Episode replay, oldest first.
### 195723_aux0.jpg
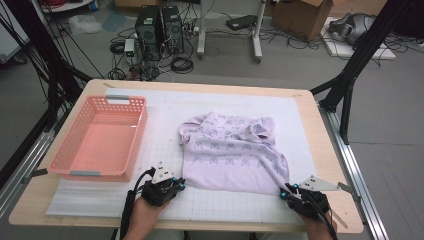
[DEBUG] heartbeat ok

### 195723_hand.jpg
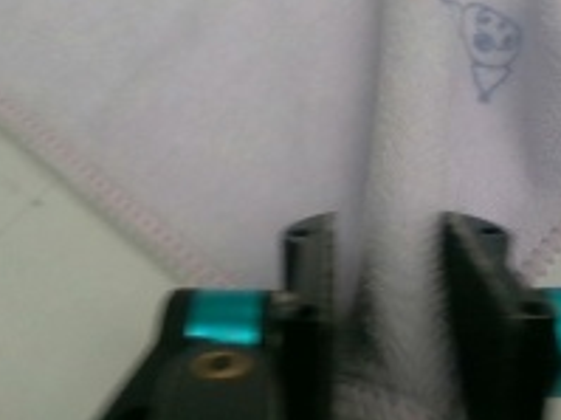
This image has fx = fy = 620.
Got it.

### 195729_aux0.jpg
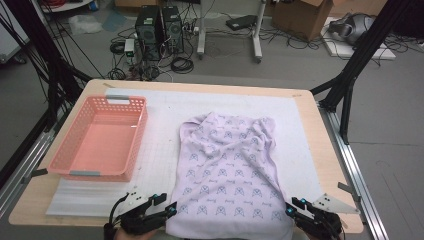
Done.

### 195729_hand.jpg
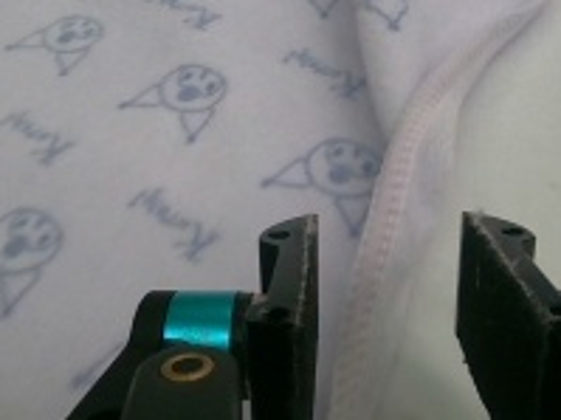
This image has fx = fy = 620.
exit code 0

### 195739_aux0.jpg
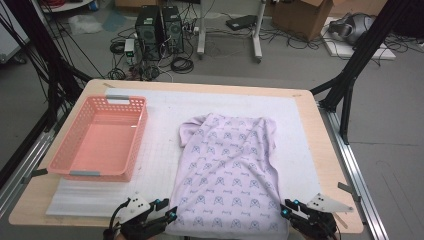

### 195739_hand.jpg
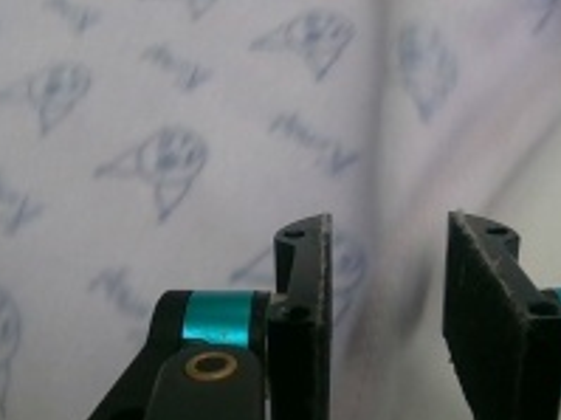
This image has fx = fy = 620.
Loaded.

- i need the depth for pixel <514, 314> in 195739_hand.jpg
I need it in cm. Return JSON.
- {"value_cm": 7.3}
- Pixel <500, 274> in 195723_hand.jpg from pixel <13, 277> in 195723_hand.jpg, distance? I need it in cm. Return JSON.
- {"value_cm": 8.9}
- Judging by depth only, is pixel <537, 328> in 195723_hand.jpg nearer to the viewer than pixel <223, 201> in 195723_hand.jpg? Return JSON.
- {"value": true}
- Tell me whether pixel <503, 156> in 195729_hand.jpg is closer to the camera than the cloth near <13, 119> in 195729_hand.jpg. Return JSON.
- {"value": true}
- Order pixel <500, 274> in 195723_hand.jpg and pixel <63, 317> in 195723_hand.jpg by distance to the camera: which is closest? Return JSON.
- {"value": "pixel <500, 274> in 195723_hand.jpg"}
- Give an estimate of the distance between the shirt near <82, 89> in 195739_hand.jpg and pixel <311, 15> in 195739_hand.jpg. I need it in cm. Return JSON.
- {"value_cm": 7.2}
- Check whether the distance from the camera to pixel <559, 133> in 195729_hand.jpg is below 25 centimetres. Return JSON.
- {"value": true}
